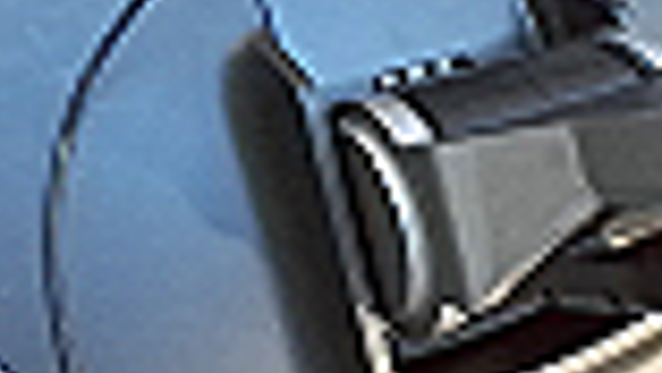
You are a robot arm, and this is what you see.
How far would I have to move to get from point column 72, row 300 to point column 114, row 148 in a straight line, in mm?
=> 77
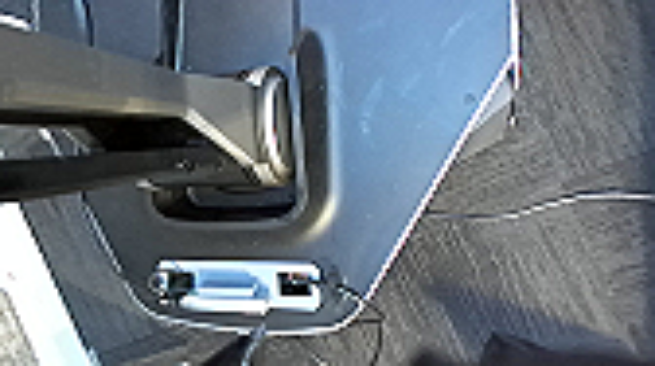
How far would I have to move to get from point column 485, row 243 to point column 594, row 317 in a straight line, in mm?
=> 237
